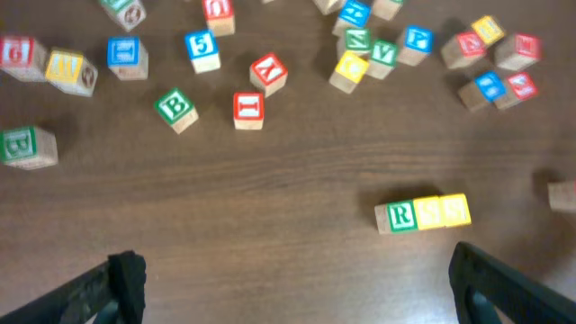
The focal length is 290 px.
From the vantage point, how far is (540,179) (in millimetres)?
361

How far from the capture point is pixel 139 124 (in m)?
0.314

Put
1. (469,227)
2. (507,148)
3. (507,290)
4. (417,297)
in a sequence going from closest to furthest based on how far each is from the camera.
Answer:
(507,290), (417,297), (469,227), (507,148)

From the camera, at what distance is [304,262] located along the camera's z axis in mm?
307

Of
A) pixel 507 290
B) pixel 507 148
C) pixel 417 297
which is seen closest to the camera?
pixel 507 290

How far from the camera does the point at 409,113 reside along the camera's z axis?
357 mm

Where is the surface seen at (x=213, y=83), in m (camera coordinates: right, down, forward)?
(-0.085, -0.091, 0.334)

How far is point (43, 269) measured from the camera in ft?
0.906

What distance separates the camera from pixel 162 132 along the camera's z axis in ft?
1.036

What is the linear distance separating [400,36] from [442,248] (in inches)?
10.09

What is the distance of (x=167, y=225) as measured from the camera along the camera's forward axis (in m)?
0.298

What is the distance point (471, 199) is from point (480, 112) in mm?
113

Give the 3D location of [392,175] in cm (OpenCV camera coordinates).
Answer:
(12.1, 1.4, 33.9)

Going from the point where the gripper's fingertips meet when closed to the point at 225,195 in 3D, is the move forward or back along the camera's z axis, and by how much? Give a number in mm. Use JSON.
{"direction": "forward", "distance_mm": 215}

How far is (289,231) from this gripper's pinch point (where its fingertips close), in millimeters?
220

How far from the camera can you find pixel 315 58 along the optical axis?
1.169 ft

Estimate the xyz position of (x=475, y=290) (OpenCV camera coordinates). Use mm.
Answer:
(51, 35, 79)

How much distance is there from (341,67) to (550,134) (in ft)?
0.969

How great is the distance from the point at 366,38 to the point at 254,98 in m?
0.150

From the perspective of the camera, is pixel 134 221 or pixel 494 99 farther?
pixel 494 99

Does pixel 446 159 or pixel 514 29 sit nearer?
pixel 446 159

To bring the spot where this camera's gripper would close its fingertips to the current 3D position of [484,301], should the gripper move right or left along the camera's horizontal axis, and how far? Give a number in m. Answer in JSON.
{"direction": "right", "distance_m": 0.054}

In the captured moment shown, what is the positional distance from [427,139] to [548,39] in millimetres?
250

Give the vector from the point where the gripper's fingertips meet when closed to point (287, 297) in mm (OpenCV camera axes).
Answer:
(0, 104, 203)

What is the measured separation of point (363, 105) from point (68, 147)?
32.6 cm

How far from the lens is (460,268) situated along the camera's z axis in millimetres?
86

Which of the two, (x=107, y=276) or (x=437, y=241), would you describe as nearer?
(x=107, y=276)
